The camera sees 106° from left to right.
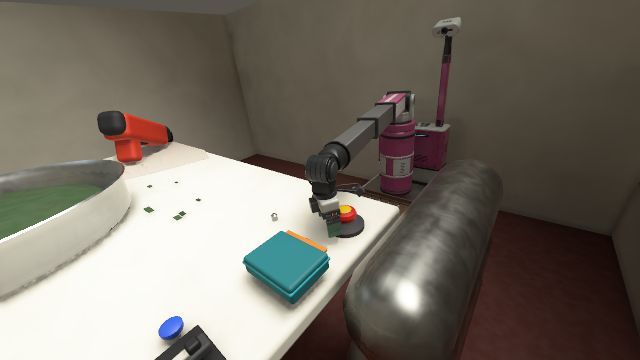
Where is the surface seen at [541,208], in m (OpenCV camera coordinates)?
(1.587, 0.204, 1.757)

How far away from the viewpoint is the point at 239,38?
307.5 cm

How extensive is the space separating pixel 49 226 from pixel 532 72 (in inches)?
93.24

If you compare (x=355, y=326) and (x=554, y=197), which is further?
(x=554, y=197)

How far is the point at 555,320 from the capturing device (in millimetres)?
1148

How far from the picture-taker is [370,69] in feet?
7.07

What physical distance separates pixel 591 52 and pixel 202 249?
2128 mm

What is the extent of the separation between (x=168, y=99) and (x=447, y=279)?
3225mm

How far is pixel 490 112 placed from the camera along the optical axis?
1.73m

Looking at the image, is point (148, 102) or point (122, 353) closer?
point (122, 353)

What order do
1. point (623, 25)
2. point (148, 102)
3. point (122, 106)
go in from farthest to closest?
point (148, 102)
point (122, 106)
point (623, 25)

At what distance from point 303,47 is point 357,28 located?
25.72 inches

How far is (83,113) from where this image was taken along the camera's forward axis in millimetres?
2291

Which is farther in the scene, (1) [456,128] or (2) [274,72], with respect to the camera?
(2) [274,72]

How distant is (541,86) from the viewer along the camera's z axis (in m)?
1.51

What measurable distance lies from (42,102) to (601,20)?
3910 mm

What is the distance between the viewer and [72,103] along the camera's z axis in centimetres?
222.3

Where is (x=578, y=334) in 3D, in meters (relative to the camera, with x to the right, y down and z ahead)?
(1.144, 0.684, 1.085)

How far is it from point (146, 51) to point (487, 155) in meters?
3.35

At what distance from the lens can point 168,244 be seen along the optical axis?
2.612 ft

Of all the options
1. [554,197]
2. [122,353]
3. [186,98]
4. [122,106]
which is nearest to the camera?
[122,353]

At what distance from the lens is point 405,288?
51.0 cm

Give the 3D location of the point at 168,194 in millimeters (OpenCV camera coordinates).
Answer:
(-705, 67, 1141)
